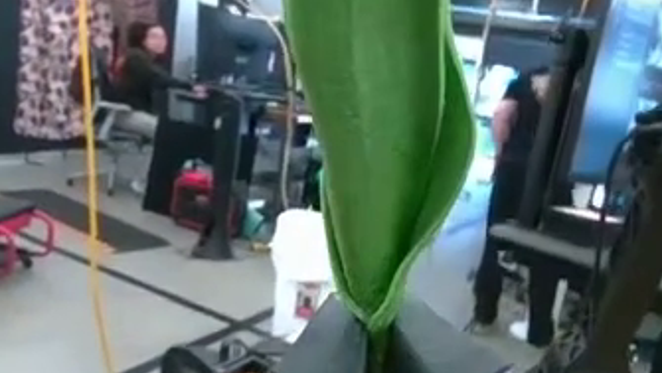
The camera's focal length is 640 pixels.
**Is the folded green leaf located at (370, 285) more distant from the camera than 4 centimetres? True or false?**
true

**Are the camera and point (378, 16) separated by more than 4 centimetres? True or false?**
true

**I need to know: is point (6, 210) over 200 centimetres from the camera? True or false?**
true

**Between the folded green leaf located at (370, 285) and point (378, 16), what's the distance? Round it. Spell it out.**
four centimetres

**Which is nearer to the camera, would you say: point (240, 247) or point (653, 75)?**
point (653, 75)

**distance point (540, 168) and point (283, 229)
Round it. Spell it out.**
one hundred fifty centimetres

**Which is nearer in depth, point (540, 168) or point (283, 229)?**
point (540, 168)

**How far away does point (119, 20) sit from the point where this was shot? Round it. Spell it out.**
five hundred sixty-two centimetres

